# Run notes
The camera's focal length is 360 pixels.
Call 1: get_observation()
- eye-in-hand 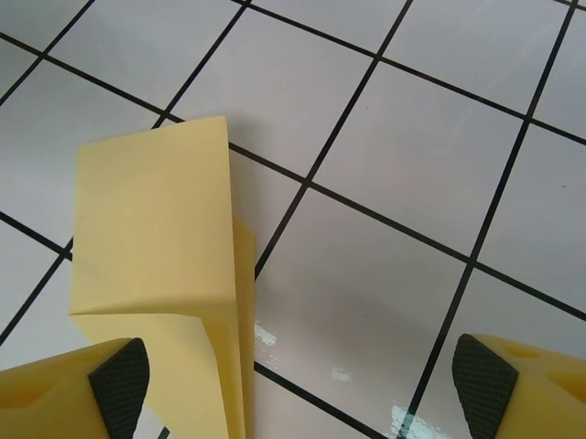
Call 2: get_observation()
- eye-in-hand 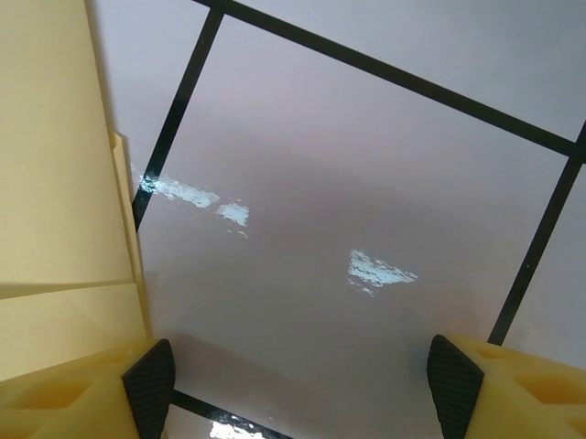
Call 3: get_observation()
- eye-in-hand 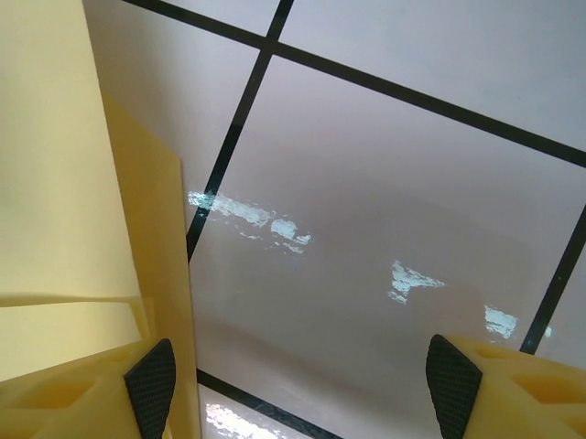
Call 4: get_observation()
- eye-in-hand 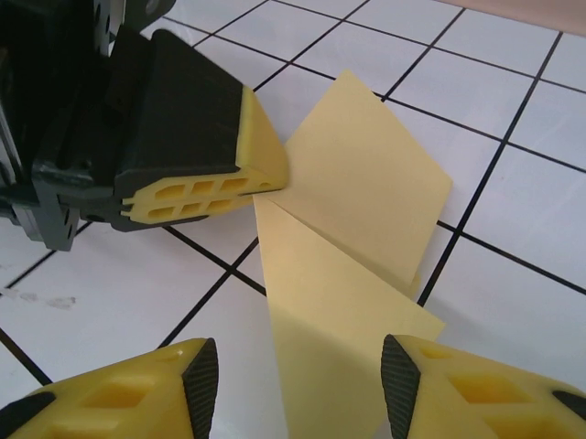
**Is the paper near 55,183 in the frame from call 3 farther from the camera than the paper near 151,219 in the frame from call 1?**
no

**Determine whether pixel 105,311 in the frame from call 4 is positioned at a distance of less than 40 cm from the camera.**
yes

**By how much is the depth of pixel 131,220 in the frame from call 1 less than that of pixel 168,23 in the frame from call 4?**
19.6 cm

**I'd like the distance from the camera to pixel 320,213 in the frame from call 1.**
about 20.3 cm

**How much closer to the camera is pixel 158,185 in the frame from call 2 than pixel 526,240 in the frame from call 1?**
10.3 cm

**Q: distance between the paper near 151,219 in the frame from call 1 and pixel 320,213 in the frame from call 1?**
about 9.2 cm

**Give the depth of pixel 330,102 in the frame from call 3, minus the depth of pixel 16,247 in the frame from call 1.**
-9.7 cm

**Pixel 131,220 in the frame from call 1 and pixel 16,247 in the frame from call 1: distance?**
about 6.8 cm

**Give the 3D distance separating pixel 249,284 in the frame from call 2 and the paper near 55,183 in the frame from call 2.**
about 5.7 cm

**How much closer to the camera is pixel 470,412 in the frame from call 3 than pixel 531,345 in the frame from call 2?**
2.2 cm

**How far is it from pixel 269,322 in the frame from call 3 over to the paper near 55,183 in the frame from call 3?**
about 6.9 cm

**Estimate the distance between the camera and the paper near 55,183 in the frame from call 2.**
about 9.4 cm

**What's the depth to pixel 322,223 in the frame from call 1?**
about 20.1 cm

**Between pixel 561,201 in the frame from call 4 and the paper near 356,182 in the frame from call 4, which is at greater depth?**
pixel 561,201 in the frame from call 4

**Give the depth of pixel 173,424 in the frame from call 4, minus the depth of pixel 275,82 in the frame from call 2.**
-2.8 cm

